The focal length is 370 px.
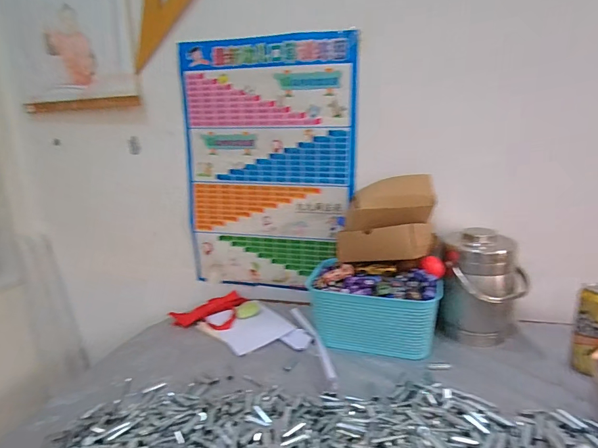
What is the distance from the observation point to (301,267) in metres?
1.02

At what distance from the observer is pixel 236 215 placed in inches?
40.42

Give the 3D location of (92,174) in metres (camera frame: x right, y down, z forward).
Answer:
(-0.698, -0.168, 1.256)

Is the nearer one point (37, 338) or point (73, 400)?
point (73, 400)

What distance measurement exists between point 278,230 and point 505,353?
0.60m

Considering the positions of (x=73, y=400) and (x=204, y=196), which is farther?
(x=204, y=196)

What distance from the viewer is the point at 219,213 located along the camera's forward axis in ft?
3.43

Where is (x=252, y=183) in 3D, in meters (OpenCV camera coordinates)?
(-0.125, -0.109, 1.001)

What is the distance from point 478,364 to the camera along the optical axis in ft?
2.44

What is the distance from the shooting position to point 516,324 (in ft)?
2.84

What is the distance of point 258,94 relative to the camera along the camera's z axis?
0.94 m

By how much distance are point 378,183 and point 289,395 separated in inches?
17.97

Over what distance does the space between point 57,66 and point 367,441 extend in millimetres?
1408

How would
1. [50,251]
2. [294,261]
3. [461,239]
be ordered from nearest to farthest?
[461,239], [294,261], [50,251]

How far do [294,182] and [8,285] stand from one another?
3.147 feet

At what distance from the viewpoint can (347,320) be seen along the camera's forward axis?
0.79m

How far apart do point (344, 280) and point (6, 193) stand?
1154 millimetres

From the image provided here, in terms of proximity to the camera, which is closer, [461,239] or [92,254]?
[461,239]

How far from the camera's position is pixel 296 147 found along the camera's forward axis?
0.95 metres

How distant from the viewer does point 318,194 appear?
96.6 cm

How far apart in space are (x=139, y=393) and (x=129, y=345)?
20.1 cm

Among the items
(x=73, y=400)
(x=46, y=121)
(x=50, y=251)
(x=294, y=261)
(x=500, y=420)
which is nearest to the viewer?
(x=500, y=420)

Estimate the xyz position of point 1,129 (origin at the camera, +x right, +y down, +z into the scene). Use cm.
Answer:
(-92.3, -29.5, 115.2)
